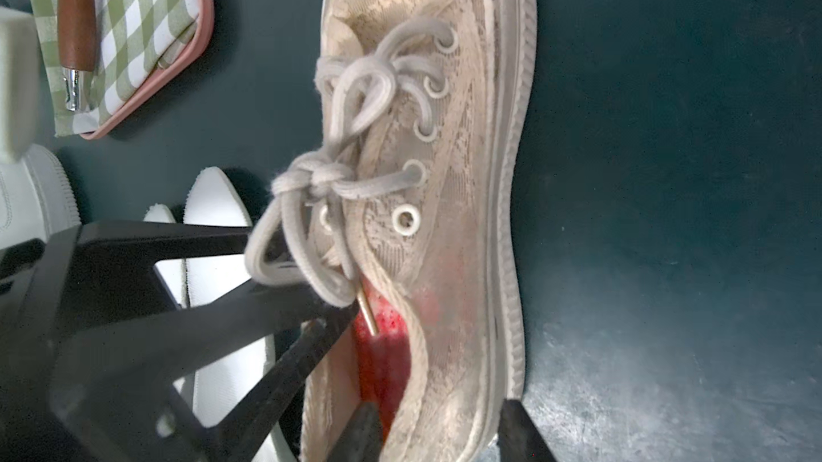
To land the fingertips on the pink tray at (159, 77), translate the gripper 21.5 centimeters to the left, 3.9 centimeters up and 25.2 centimeters forward.
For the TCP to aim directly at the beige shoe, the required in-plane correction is 0.1 centimeters to the left and 6.8 centimeters up.
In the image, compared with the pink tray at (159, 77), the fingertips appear lower.
